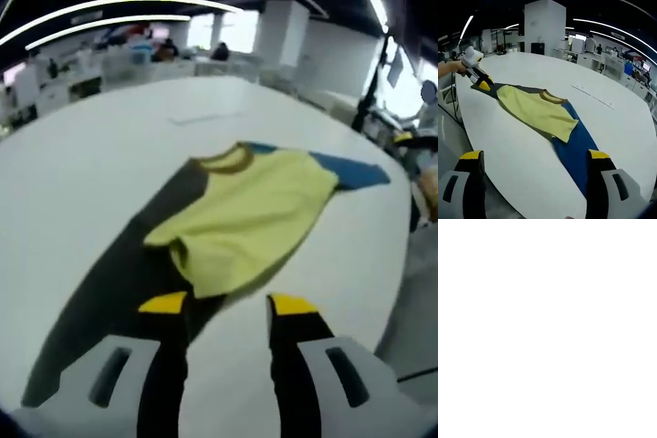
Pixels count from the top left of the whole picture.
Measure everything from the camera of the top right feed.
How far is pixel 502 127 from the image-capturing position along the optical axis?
0.950 feet

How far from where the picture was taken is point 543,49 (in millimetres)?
2484

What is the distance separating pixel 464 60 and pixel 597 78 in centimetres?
91.0

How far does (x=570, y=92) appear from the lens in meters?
0.495

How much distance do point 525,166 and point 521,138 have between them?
0.282 feet

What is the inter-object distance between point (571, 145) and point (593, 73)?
0.838 metres

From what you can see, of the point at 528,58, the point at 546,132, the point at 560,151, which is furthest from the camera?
the point at 528,58

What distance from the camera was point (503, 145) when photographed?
243mm

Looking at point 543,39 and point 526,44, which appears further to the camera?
point 526,44

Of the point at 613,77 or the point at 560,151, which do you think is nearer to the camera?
the point at 560,151

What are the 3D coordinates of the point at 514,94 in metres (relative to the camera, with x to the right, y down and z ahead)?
(-0.150, -0.069, 0.421)

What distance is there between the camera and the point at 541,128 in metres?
0.290

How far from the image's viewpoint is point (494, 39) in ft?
14.076

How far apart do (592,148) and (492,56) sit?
1812 mm

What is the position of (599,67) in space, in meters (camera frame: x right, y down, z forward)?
(1.474, -1.151, 2.226)

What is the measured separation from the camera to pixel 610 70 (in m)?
1.454

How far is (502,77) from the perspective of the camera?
0.578m
